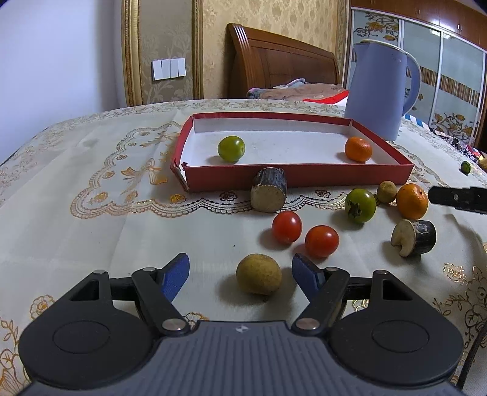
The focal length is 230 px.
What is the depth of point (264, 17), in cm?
118.4
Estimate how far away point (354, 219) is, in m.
0.201
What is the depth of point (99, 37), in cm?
60.1
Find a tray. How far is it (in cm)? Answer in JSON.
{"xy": [292, 175], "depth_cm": 23.9}
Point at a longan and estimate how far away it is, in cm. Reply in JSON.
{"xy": [259, 274], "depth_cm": 13.7}
